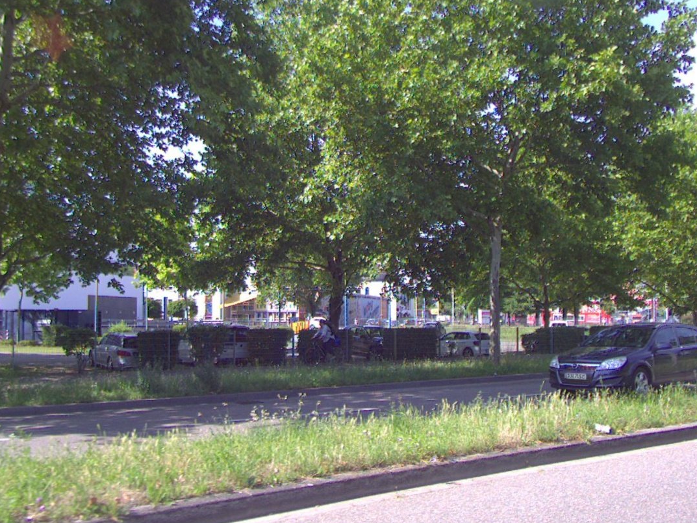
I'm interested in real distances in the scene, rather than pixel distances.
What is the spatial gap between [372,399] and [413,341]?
16.3 meters

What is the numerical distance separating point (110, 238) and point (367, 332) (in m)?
11.1

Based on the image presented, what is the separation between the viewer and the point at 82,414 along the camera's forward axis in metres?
10.2

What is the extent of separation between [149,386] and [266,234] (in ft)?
59.2

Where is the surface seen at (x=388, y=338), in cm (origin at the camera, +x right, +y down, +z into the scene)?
(167, 322, 2785)

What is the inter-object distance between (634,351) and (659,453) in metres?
6.39

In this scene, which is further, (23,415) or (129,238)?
(129,238)

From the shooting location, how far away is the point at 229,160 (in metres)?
14.4

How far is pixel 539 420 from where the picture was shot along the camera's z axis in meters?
7.11

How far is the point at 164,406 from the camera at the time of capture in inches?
449

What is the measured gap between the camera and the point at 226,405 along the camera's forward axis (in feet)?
37.2

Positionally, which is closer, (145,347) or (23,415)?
(23,415)

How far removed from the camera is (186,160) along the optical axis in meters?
15.6

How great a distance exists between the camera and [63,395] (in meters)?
11.5

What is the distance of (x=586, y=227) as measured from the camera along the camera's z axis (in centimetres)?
3427

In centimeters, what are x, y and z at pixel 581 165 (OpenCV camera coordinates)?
(763, -302, 2218)

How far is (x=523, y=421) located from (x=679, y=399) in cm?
320

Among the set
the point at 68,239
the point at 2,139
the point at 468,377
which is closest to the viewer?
the point at 2,139

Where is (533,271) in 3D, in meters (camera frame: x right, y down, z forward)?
(9.69, 0.57, 34.81)

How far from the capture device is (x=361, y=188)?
19.7 metres

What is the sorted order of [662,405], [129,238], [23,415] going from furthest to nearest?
[129,238] > [23,415] > [662,405]

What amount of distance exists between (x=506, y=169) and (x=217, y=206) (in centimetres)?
1177

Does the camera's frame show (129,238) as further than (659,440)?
Yes
